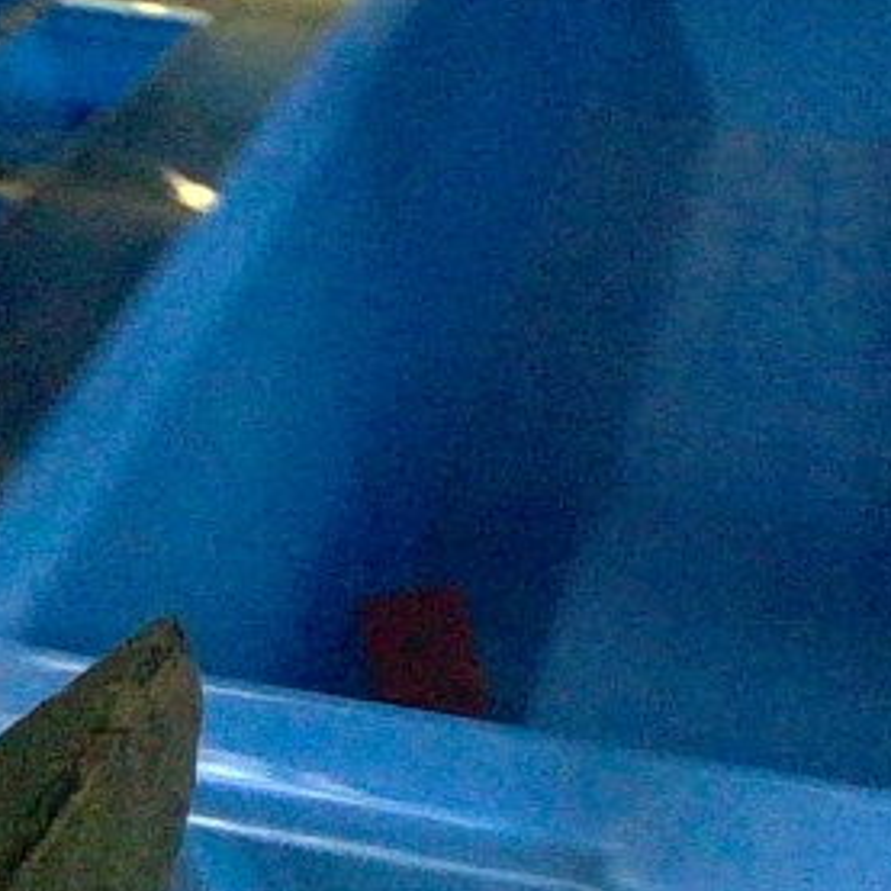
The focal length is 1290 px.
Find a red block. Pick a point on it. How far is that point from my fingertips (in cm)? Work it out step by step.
Where the fingertips would meet: pixel (735, 671), depth ≈ 10.1 cm
Red block: pixel (426, 644), depth ≈ 36.9 cm
Ahead = object depth - fingertip depth = 36.9 - 10.1 = 26.8 cm
Right of the fingertips ≈ -6.5 cm
Down from the fingertips ≈ 5.3 cm
Total distance = √(ahead² + right² + down²) = √(26.8² + (-6.5)² + 5.3²) = 28.1 cm
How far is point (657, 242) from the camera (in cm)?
56.8
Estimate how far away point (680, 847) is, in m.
0.179
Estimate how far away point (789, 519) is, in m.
0.458
